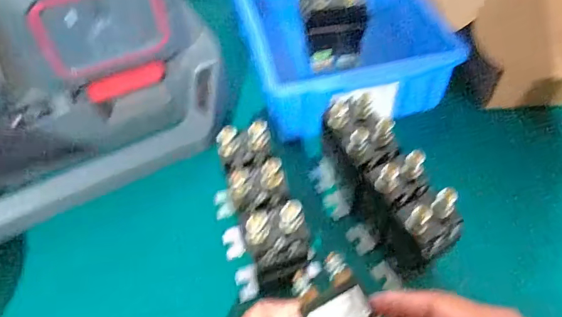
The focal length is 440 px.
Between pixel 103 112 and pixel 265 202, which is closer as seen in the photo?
pixel 265 202

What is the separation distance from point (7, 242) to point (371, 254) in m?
0.256

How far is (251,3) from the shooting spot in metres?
0.494

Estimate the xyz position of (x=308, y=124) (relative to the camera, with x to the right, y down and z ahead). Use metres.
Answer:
(0.025, -0.030, 0.383)

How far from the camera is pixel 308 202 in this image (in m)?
0.378

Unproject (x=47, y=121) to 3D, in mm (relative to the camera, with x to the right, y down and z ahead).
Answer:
(-169, -28, 345)

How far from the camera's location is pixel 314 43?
1.454ft

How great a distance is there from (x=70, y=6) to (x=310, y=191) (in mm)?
218

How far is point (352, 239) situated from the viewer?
1.132 feet

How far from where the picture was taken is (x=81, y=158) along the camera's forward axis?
1.188ft

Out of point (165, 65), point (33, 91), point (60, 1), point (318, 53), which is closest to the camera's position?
point (60, 1)

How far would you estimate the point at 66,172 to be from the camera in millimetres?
358

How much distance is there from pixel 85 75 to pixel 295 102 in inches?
6.28

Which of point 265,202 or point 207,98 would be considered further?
point 207,98

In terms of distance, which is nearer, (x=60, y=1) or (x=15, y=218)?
(x=60, y=1)

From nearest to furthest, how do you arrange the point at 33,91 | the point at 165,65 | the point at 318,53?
the point at 33,91, the point at 165,65, the point at 318,53

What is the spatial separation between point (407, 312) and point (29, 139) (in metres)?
0.286

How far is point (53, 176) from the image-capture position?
1.159ft

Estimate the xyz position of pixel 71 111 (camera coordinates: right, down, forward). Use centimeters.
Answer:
(-15.5, -3.6, 35.0)

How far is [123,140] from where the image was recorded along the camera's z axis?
374 millimetres

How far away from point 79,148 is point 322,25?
0.781 ft

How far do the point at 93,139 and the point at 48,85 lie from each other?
5.1cm

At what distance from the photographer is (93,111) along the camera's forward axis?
0.358 m
